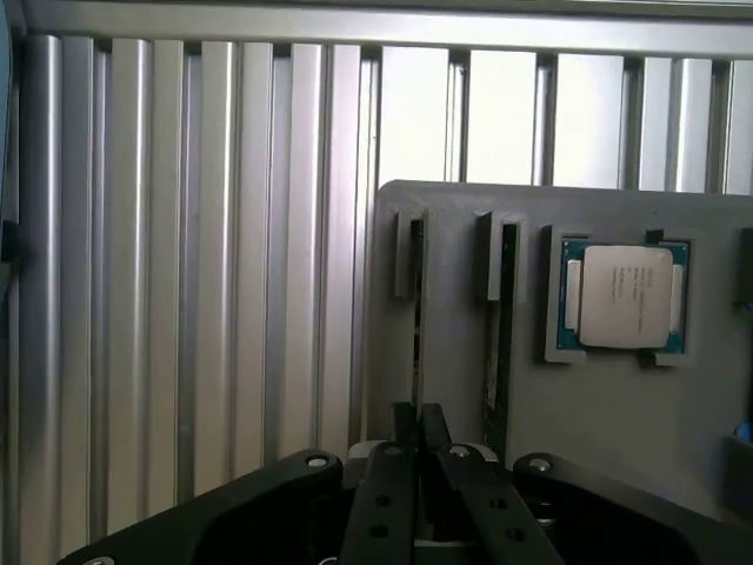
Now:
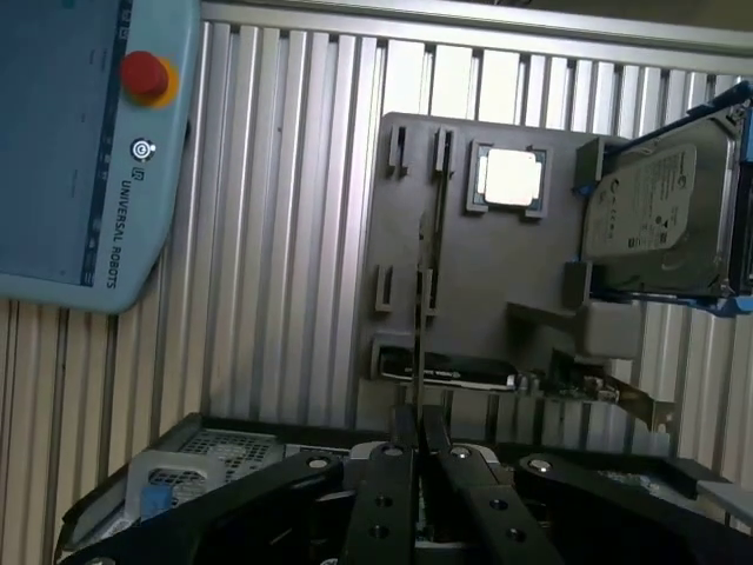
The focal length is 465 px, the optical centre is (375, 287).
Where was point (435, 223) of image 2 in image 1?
[487, 384]
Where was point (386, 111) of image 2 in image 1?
[385, 171]
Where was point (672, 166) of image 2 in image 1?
out of view
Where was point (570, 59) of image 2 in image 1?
[717, 60]
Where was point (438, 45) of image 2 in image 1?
[473, 50]
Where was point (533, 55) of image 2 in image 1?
[649, 57]
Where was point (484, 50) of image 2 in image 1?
[557, 53]
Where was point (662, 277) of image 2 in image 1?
out of view
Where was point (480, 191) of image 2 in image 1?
[570, 325]
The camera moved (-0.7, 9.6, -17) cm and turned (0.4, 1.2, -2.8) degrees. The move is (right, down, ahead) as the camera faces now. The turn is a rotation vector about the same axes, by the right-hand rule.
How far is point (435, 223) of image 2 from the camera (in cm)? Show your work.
Match in image 1: (487, 384)
Lens distortion: small
Without the rotation = (487, 384) rotated by (-0.4, -1.2, 2.8) degrees = (472, 392)
Disparity in y = 392 - 223 = 169 px
Pixels from centre = 392 - 287 = 105 px
Depth = (focal length * move down - pixels from centre * move ahead) / disparity = (465 * 9.6 - 105 * (-17)) / 169 = (4464 - (-1785)) / 169 = 6249 / 169 = 37.0 cm
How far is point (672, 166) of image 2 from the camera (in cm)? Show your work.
Match in image 1: out of view, so can't triangulate
Depth: about 27.1 cm
